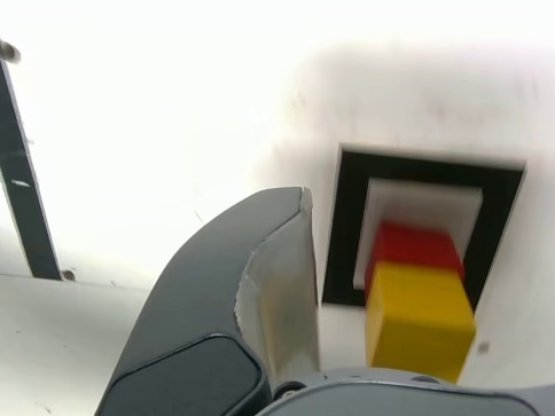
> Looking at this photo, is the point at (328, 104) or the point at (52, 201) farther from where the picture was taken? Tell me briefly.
The point at (52, 201) is the more distant one.
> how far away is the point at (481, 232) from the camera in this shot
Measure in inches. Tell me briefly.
That's 9.6 in.
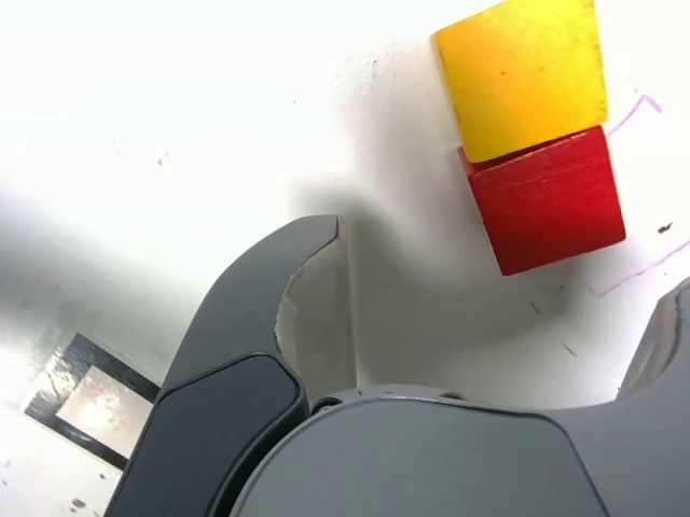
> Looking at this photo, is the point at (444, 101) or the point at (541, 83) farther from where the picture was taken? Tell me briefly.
The point at (444, 101) is the more distant one.
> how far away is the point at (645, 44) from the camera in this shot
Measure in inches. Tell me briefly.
That's 5.6 in.
